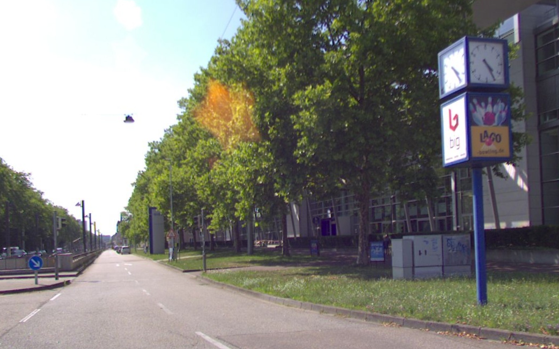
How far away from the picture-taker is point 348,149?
21754mm

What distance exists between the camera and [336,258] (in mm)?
39365

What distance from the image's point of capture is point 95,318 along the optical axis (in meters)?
11.8

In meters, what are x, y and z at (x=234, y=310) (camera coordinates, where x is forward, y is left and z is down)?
(13.16, 1.13, 3.31)

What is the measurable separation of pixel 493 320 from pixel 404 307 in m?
1.92

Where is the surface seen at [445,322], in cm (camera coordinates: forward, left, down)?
(933, -292, 254)

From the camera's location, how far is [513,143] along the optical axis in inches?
434

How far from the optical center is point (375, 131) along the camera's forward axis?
806 inches

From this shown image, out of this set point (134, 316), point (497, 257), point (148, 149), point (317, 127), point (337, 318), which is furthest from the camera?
point (148, 149)

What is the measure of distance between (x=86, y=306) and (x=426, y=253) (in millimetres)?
11578

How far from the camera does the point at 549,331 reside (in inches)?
322

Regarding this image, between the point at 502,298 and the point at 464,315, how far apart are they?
2.53 meters

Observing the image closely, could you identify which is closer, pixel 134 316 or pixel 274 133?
pixel 134 316

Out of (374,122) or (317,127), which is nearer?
(317,127)

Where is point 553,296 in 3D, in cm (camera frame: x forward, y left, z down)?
(1170, -599, 261)

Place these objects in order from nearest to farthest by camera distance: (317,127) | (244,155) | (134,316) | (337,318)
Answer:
(337,318) → (134,316) → (317,127) → (244,155)

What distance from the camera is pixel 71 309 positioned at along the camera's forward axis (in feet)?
46.6

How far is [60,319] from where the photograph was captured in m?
12.0

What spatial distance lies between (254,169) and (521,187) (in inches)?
1040

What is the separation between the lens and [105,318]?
11.9m

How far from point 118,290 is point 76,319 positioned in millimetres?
10405

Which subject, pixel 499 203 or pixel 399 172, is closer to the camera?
pixel 399 172

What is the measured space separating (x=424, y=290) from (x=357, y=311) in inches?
133
